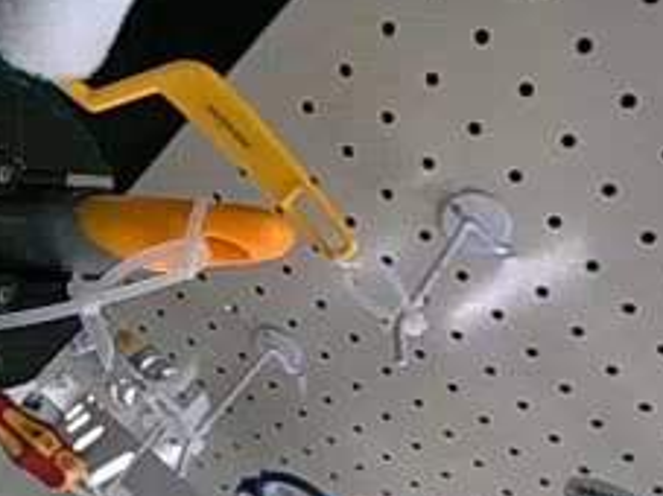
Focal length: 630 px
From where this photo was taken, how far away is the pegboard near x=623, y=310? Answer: 11.8 inches
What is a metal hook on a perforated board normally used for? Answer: Hanging up tools
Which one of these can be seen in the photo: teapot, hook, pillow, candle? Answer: Hook
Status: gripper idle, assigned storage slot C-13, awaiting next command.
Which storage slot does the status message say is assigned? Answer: C-13
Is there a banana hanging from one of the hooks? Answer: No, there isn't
